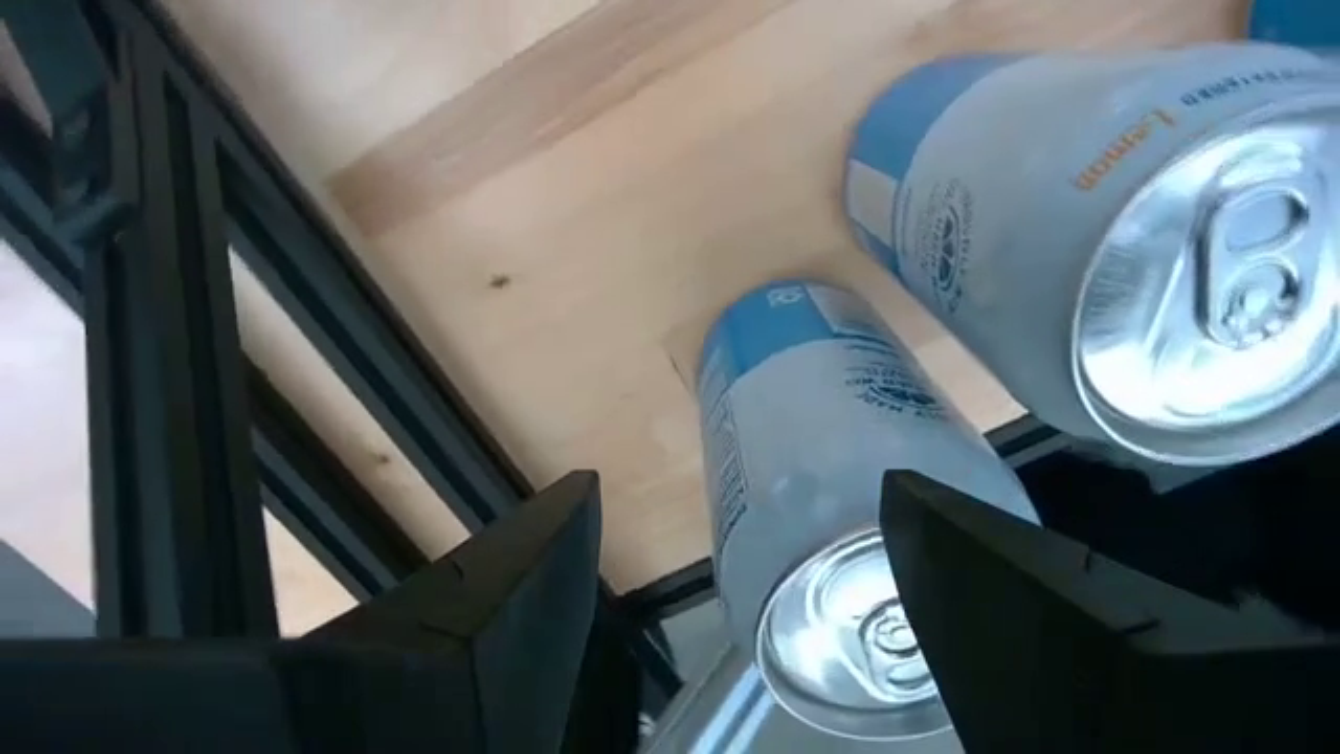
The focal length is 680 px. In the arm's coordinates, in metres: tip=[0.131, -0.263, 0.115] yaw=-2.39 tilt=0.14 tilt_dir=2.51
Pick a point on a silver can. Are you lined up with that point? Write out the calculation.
Silver can: at (828, 566)
Where the gripper would land: (696, 256)
Error right in the picture ≈ 0.018 m
Error up in the picture ≈ -0.018 m
Picture right, in the arm's axes = (cos(yaw), sin(yaw)) = (cos(-2.39), sin(-2.39)) = (-0.731, -0.683)
Picture up, in the arm's axes = (-sin(yaw), cos(yaw)) = (0.683, -0.731)
Move = error right · picture right + error up · picture up = 0.018 · (-0.731, -0.683) + (-0.018) · (0.683, -0.731) = (-0.025, 0.001) m
Target = tip + move = (0.131, -0.263) + (-0.025, 0.001) = (0.106, -0.262) m
Length of the move = √((-0.025)² + 0.001²) = 0.025 m
Lined up (within 0.02 m)? 0.025 ≥ 0.02, so no
